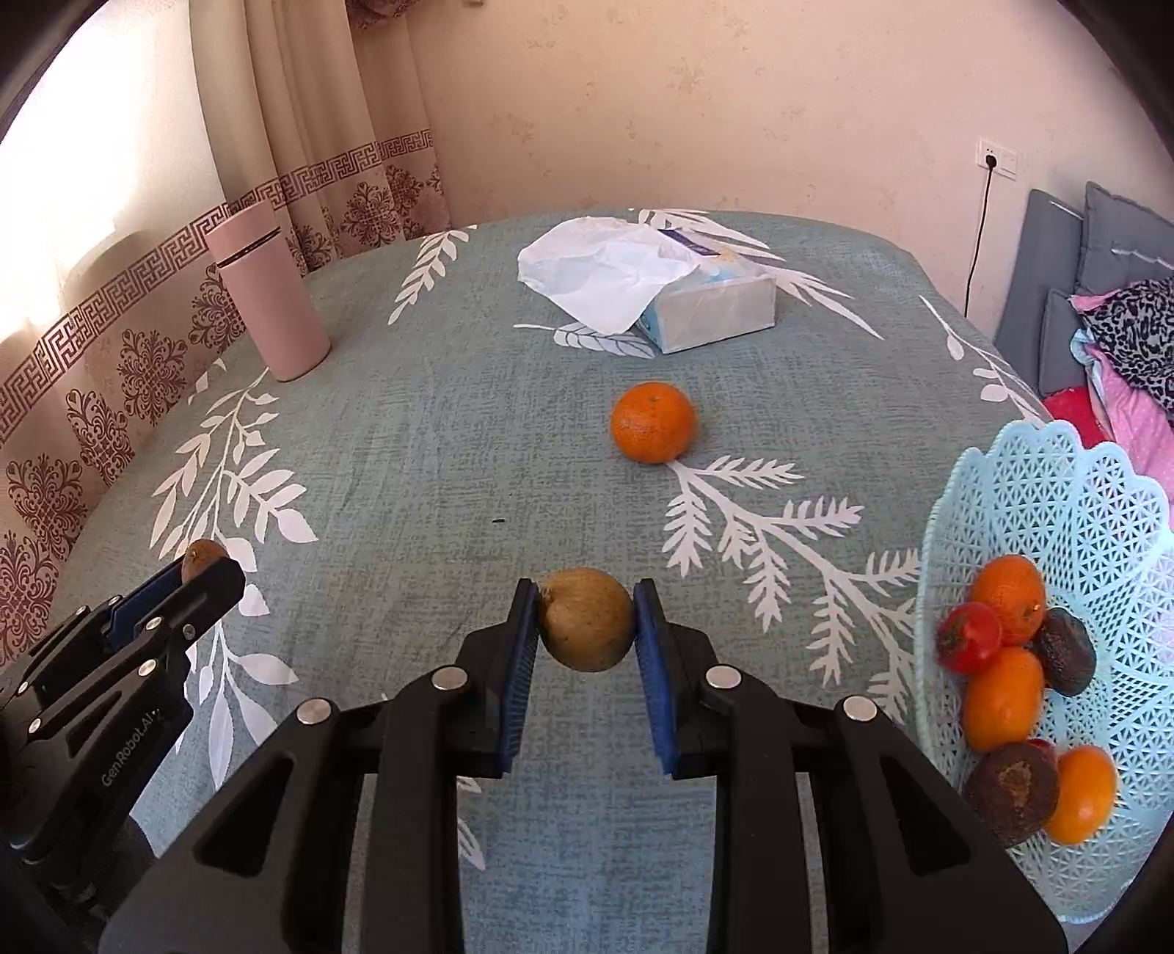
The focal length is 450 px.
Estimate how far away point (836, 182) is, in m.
0.815
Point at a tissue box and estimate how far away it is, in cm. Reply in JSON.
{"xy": [727, 299], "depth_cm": 25.7}
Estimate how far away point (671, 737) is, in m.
0.067
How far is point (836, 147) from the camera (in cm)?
74.6
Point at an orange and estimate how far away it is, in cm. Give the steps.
Location: (654, 422)
Edges: (610, 422), (695, 422)
Size in the image = 695 - 610 = 85 px
True size ≈ 3.9 cm
Distance = focal length * true size / size in the image = 450 * 3.9 / 85 = 20.6 cm
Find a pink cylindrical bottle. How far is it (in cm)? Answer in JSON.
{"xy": [254, 263], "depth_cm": 25.9}
